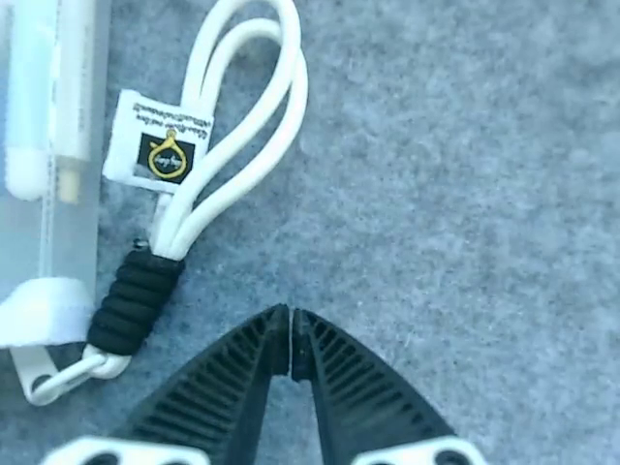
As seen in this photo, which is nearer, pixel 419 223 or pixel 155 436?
pixel 155 436

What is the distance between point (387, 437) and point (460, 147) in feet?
0.305

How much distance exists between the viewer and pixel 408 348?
0.131 meters

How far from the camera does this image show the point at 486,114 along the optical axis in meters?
0.140

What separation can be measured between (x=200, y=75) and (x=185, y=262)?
0.061 metres

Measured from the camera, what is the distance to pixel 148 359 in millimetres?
136

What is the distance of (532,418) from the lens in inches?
4.93

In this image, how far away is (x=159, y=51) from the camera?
0.152m

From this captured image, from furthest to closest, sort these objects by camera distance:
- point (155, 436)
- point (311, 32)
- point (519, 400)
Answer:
1. point (311, 32)
2. point (519, 400)
3. point (155, 436)

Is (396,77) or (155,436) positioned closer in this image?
(155,436)

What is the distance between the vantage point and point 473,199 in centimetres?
13.6

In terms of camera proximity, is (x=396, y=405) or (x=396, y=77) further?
(x=396, y=77)

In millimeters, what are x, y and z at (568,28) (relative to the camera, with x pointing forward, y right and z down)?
(143, 81, -67)

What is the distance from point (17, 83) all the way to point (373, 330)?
0.127 meters

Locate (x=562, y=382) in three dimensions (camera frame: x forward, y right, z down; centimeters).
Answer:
(12.6, 6.9, 4.3)

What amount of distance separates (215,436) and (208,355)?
2.4cm

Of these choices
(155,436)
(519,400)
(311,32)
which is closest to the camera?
(155,436)

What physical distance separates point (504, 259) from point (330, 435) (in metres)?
0.079

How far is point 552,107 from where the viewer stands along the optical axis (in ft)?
0.455

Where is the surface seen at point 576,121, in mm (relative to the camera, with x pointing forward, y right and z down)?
(138, 80, -35)

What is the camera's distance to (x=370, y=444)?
0.079 meters

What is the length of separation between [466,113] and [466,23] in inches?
1.24

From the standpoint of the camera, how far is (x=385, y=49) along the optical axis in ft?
0.479
